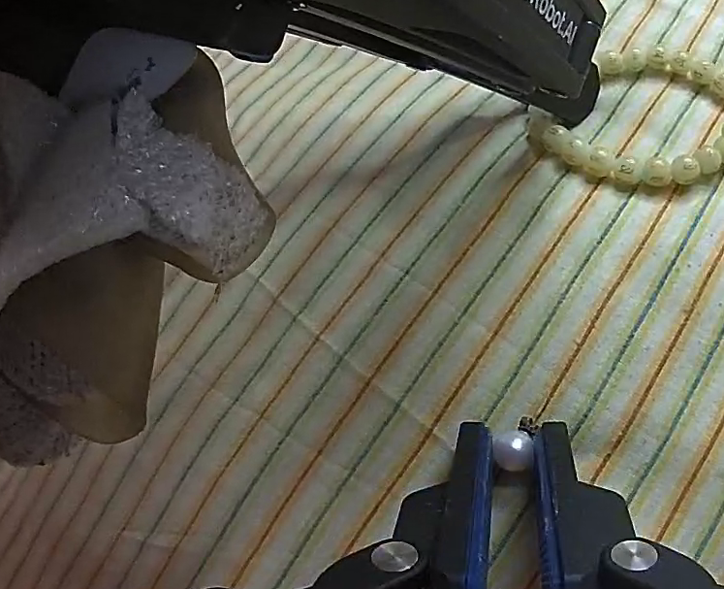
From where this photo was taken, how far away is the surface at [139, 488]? Roughly 15.1 cm from the viewpoint.
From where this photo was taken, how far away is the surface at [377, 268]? Roughly 15.4 cm from the viewpoint.
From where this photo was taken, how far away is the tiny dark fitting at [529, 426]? Roughly 12.2 cm from the viewpoint.
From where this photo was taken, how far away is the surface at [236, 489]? Roughly 14.1 cm from the viewpoint.
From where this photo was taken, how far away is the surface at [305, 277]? Roughly 16.0 cm from the viewpoint.
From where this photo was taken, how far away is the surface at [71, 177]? Roughly 7.7 cm from the viewpoint.
